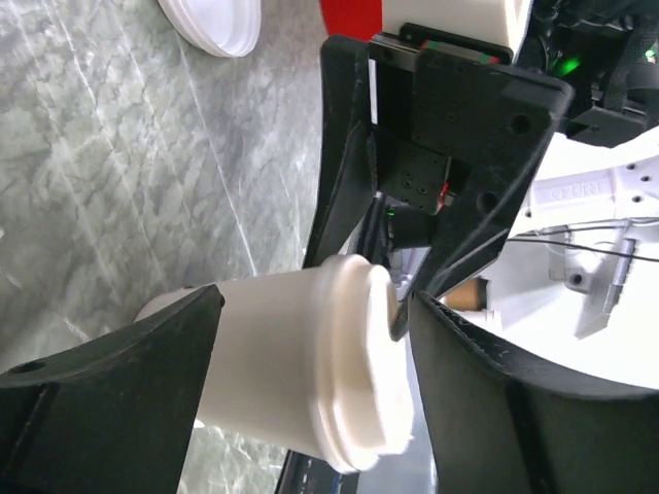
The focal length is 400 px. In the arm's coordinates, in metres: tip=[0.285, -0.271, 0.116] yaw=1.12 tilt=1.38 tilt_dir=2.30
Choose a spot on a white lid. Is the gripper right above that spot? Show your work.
White lid: at (222, 28)
Where the gripper would land: (123, 308)
Error right in the image ≈ 0.028 m
Error up in the image ≈ 0.183 m
Image right, in the arm's axes = (cos(yaw), sin(yaw)) = (cos(1.12), sin(1.12)) = (0.436, 0.900)
Image up, in the arm's axes = (-sin(yaw), cos(yaw)) = (-0.900, 0.436)
Move = error right × image right + error up × image up = 0.028 × (0.436, 0.900) + 0.183 × (-0.900, 0.436) = (-0.152, 0.105) m
Goal = tip + move = (0.285, -0.271) + (-0.152, 0.105) = (0.133, -0.166) m
Length of the move = √((-0.152)² + 0.105²) = 0.185 m
Lined up (within 0.02 m)? 0.185 ≥ 0.02, so no
